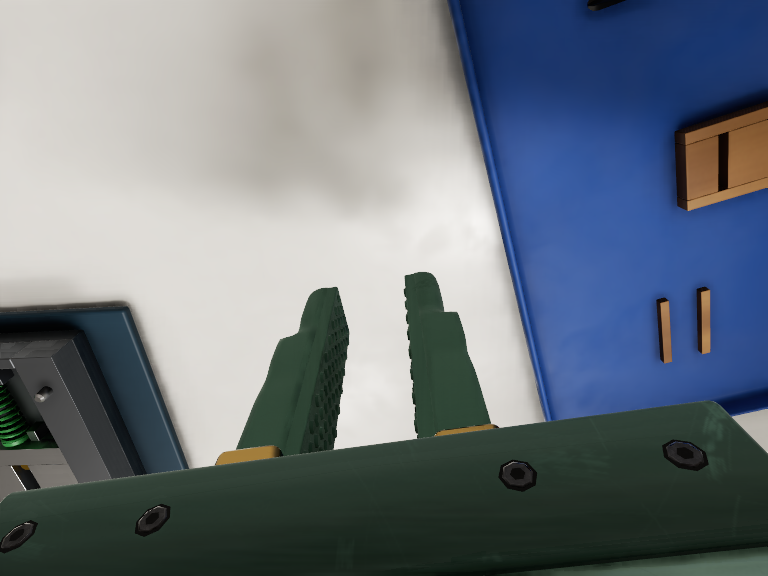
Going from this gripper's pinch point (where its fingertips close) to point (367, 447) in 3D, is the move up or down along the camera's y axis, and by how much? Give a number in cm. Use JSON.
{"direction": "down", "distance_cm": 1.8}

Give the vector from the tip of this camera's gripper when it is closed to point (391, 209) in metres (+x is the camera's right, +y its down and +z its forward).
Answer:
(0.006, -0.044, 0.054)

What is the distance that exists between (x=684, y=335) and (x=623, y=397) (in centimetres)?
4.8

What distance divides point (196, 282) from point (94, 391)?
0.084 metres

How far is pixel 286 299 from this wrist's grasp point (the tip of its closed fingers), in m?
0.091

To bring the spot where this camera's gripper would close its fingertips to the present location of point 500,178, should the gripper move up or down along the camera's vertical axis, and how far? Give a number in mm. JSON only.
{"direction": "up", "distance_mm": 55}

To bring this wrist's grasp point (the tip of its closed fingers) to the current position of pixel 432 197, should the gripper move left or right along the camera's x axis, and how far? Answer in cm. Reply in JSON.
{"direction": "right", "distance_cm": 2.6}

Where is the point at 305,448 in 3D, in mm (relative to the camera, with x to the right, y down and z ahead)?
(-16, 33, 88)

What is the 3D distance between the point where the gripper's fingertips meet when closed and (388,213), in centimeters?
6.9

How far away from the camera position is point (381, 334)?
0.781 ft

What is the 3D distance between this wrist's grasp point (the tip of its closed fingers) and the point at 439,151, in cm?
8.4

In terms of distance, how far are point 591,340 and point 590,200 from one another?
0.259ft

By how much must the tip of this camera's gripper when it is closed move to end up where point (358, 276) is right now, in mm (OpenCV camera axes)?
(-10, -12, 70)

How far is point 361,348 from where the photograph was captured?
0.242m

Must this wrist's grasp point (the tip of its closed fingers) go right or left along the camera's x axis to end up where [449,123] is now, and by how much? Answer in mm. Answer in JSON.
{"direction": "right", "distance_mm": 32}

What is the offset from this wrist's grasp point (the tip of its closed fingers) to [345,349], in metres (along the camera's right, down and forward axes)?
(-0.010, 0.015, -0.008)

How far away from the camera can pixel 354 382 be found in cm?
25.3

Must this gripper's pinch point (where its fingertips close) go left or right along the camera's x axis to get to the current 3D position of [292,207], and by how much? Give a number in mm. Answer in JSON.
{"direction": "left", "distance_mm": 41}

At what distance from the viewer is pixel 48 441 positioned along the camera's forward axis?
24.1cm

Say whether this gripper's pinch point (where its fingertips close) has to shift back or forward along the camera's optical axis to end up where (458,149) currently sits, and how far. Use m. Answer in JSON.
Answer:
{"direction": "forward", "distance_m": 0.041}
